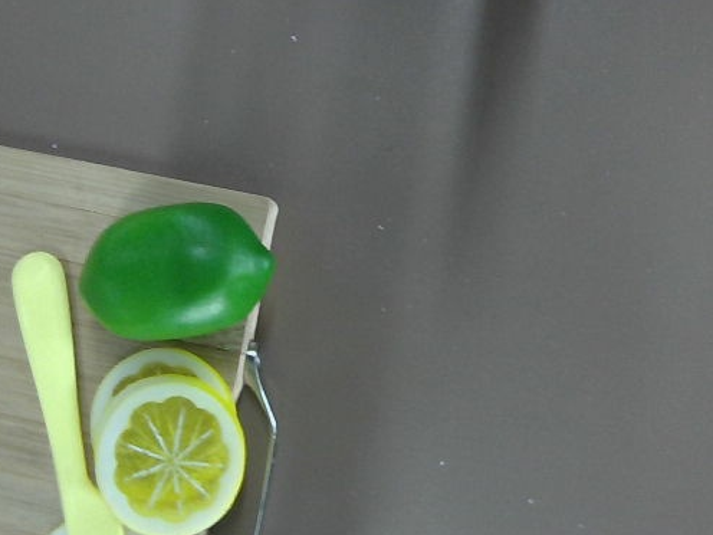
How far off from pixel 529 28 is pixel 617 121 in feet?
0.176

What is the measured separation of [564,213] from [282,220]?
0.118 m

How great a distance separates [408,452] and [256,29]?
19.0 centimetres

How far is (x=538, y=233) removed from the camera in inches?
10.93

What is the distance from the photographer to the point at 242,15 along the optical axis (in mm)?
283

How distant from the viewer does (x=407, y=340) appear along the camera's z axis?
0.914ft

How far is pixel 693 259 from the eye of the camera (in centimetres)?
27.6

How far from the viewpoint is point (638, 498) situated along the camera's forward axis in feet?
0.902

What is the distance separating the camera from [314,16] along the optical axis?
282 millimetres

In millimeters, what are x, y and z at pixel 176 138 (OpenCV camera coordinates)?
(-78, -56, 284)

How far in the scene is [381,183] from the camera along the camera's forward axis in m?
0.280

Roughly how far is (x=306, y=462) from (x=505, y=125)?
0.163m

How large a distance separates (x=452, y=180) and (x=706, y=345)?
12.2 centimetres

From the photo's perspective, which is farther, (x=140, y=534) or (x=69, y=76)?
(x=69, y=76)

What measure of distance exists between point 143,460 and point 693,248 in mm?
233

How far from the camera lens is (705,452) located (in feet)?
0.900

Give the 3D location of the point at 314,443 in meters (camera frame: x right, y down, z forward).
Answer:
(-0.018, 0.073, 0.279)

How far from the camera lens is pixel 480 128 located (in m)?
0.279

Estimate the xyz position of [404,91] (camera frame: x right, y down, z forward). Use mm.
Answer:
(20, -75, 280)
